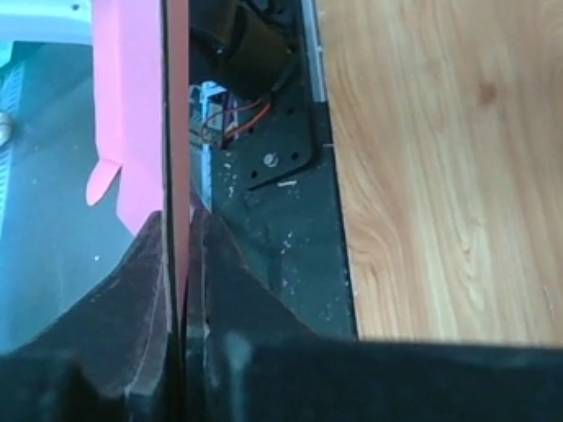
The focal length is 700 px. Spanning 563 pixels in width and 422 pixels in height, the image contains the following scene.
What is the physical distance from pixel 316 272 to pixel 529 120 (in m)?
0.17

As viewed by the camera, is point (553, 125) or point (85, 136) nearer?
point (553, 125)

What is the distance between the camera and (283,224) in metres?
0.53

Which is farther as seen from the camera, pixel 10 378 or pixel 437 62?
pixel 437 62

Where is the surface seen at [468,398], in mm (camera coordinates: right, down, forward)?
(8, 9, 35)

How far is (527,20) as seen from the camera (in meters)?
0.45

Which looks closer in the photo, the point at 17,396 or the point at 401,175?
the point at 17,396

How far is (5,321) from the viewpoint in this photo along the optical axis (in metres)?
0.74

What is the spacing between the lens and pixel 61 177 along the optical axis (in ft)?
2.48

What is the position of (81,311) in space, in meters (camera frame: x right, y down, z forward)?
(-0.025, 0.013, 0.088)

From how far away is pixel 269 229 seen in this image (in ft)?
1.75

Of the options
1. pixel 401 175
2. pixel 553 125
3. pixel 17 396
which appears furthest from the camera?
pixel 401 175

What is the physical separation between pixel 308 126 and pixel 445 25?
120mm

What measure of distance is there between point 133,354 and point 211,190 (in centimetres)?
51.1

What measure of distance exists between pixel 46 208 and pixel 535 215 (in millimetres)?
527

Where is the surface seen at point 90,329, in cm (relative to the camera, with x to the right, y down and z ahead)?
(-2.2, 1.4, 8.2)

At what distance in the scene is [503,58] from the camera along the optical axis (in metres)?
0.45

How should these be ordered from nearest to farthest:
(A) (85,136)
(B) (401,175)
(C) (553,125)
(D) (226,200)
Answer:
(C) (553,125) → (B) (401,175) → (D) (226,200) → (A) (85,136)

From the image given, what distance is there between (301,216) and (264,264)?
4.5cm

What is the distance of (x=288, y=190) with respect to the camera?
1.749 feet

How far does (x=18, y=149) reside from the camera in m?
0.85

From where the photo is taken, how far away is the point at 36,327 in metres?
0.70

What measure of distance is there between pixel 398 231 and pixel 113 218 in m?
0.31
